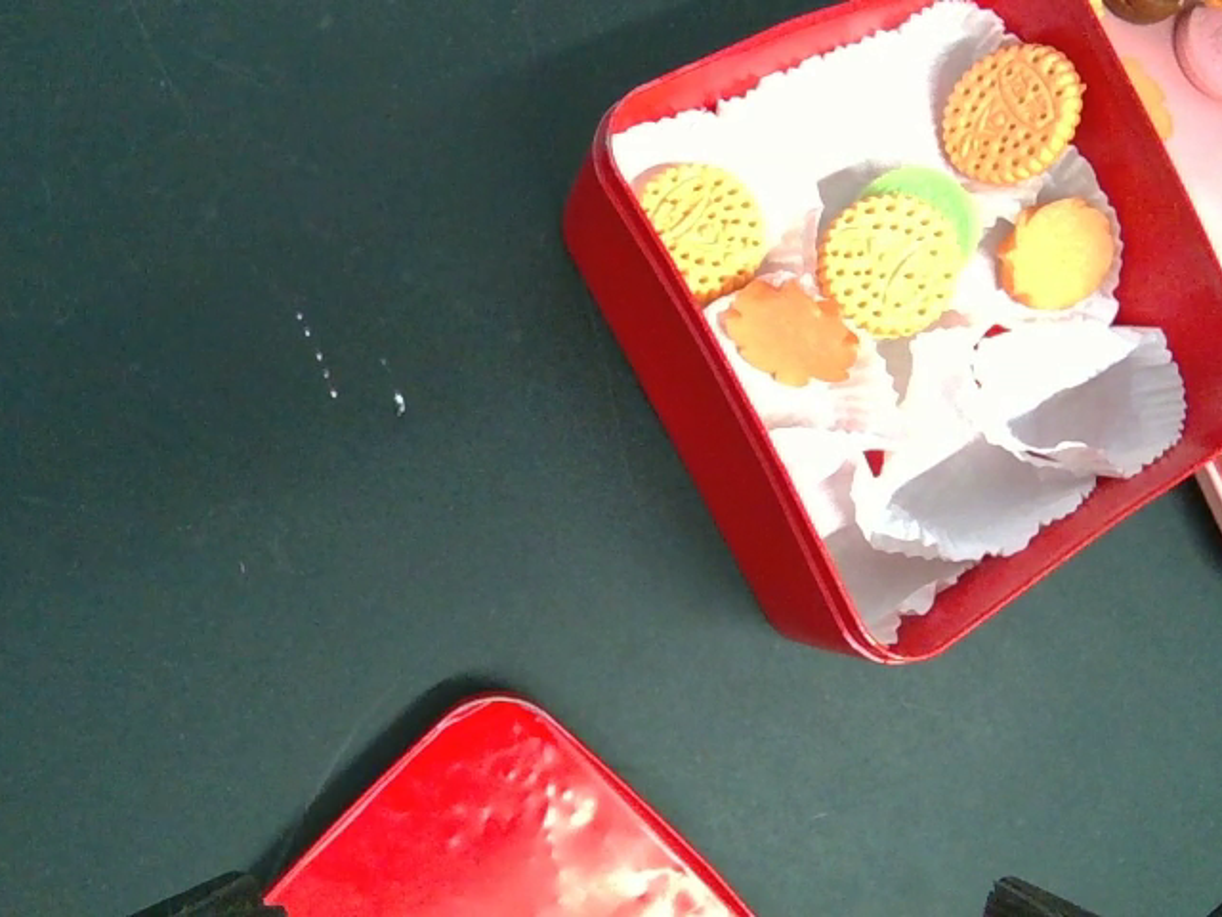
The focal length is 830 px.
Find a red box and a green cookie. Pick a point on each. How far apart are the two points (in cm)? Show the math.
Red box: at (1175, 297), depth ≈ 29.3 cm
Green cookie: at (923, 182), depth ≈ 29.0 cm
Gap across the image ≈ 9.9 cm
Depth gap = 29.3 - 29.0 = 0.3 cm
Distance = √(gap across the image² + depth gap²) = √(9.9² + 0.3²) = 9.9 cm
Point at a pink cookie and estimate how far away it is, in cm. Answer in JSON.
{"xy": [1215, 39], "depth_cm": 34.8}
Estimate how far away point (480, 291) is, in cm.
27.4
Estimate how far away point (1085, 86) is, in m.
0.29
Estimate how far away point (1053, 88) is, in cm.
28.8
